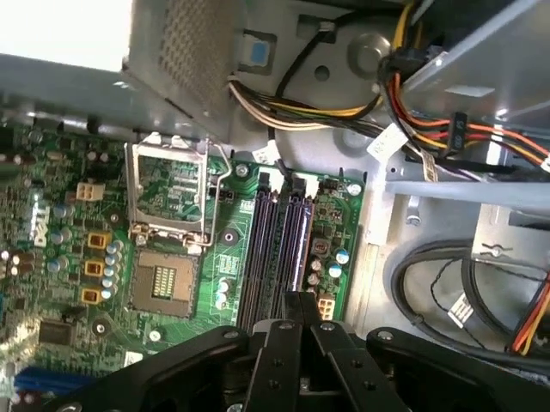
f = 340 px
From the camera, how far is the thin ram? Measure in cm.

Approximately 19.7 cm.

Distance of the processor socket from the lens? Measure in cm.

22.1 cm.

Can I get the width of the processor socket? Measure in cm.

My estimate is 4.0 cm.

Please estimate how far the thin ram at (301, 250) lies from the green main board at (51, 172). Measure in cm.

About 16.5 cm apart.

